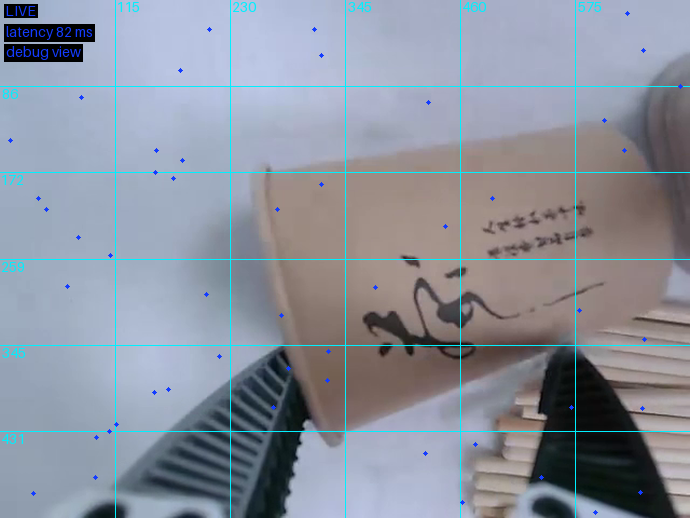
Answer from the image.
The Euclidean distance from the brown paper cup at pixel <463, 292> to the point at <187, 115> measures 9.4 cm.
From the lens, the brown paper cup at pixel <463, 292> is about 10.3 cm away.
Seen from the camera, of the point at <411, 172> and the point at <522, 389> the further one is the point at <522, 389>.
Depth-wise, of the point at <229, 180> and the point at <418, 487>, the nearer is the point at <229, 180>.
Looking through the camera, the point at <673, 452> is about 15.8 cm away.
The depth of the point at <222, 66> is 13.9 cm.
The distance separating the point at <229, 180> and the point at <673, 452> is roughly 16.6 cm.
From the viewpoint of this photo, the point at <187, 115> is 14.3 cm away.
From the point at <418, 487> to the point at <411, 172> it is 11.8 cm.
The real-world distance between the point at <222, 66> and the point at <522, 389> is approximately 13.5 cm.
